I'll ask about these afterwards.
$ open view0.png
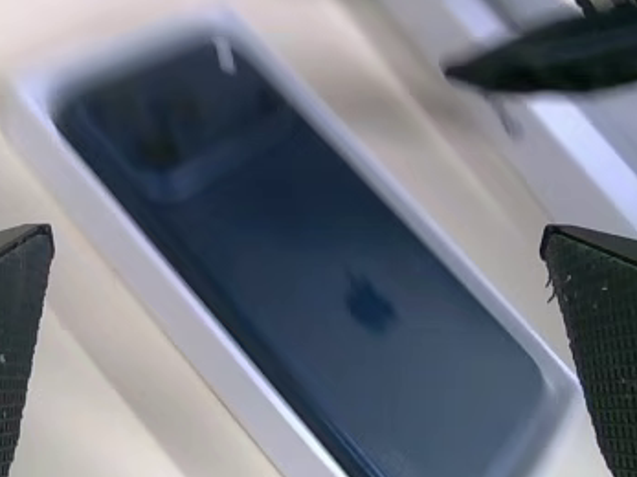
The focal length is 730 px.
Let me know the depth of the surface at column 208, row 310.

0.184 m

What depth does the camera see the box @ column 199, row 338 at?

0.185 m

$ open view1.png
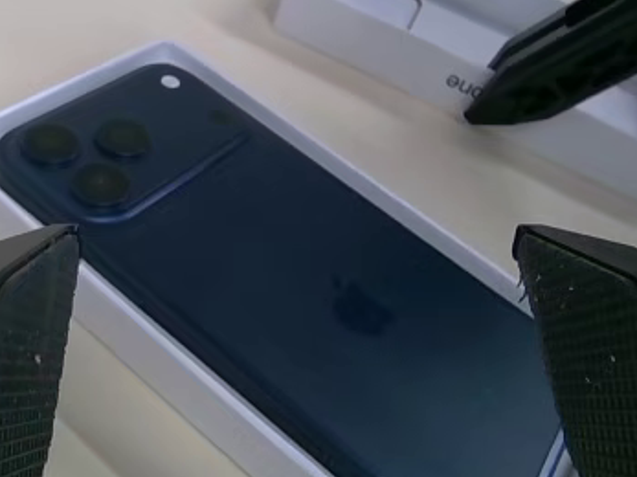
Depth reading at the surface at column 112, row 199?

0.185 m

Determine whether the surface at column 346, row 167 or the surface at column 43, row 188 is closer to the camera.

the surface at column 43, row 188

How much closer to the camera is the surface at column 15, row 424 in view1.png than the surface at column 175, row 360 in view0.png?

0.112 m

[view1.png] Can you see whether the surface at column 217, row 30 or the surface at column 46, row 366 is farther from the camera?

the surface at column 217, row 30

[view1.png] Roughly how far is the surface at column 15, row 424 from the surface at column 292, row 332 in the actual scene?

0.108 m

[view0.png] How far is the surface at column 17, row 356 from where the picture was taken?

0.086 m

